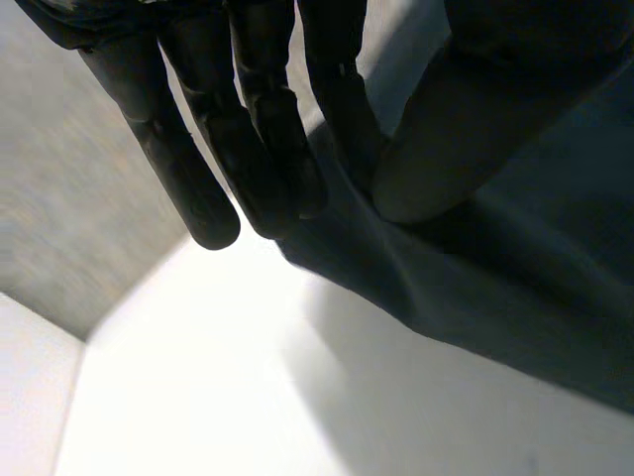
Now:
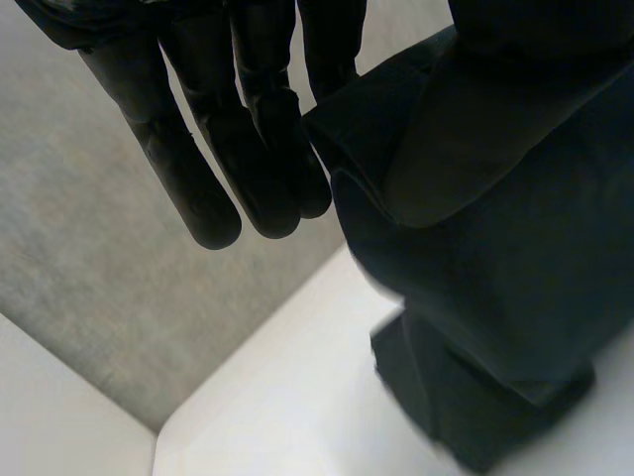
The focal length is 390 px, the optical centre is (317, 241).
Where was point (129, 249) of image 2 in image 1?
[23, 112]
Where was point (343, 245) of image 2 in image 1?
hidden
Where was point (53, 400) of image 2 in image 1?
out of view
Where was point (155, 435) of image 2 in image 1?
[82, 342]
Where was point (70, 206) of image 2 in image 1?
out of view
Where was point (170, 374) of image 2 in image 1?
[98, 274]
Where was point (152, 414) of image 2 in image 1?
[77, 319]
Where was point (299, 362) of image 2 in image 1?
[251, 245]
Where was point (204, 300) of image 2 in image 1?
[134, 185]
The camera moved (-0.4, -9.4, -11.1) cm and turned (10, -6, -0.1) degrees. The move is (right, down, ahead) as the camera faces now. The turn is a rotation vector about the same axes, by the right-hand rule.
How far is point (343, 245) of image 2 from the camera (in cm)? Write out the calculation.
Match in image 1: hidden, so can't triangulate
Depth ≈ 82.6 cm
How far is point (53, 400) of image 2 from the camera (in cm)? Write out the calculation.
Match in image 1: out of view, so can't triangulate
Depth ≈ 58.8 cm
